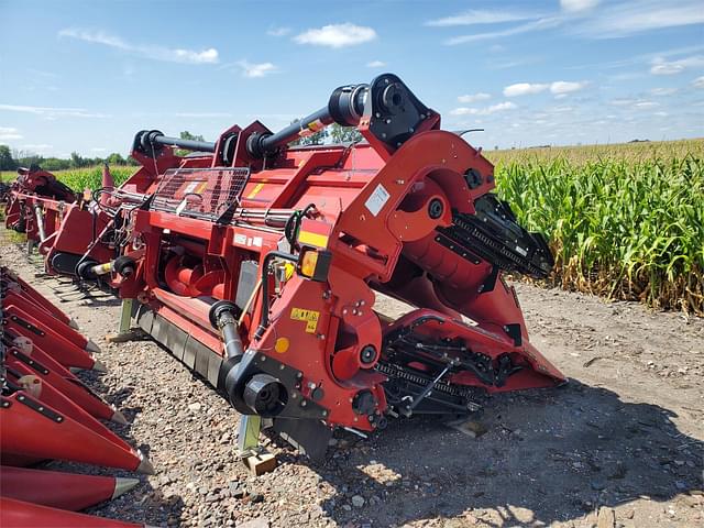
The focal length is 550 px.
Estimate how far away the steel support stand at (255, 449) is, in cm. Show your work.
Opposite edges: (242, 415), (264, 474)
True size ≈ 37.8 cm
Apparent size = √((264 - 242)² + (474 - 415)²) = 63 px
Distance = focal length · true size / apparent size = 550 · 37.8 / 63 = 330.0 cm
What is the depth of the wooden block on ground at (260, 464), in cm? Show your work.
Opposite edges: (244, 463), (277, 463)
True size ≈ 19.4 cm
Apparent size = 277 - 244 = 33 px
Distance = focal length · true size / apparent size = 550 · 19.4 / 33 = 323.3 cm
